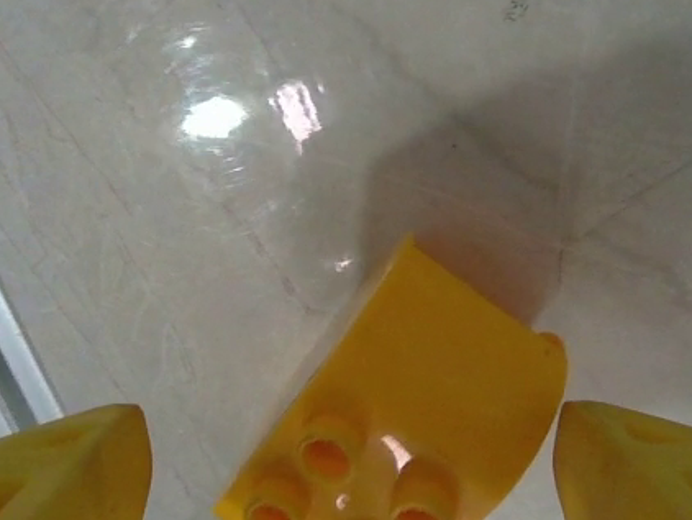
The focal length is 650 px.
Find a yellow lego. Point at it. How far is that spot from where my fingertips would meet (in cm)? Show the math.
Where the fingertips would meet: pixel (350, 437), depth ≈ 9.3 cm
Yellow lego: pixel (428, 409), depth ≈ 9.0 cm
Ahead = object depth - fingertip depth = 9.0 - 9.3 = -0.3 cm
Right of the fingertips ≈ 1.1 cm
Down from the fingertips ≈ -0.5 cm
Total distance = sqrt(ahead^2 + right^2 + down^2) = sqrt((-0.3)^2 + 1.1^2 + (-0.5)^2) = 1.2 cm
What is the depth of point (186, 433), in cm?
15.2
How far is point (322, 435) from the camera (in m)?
0.089
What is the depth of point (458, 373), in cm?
9.1
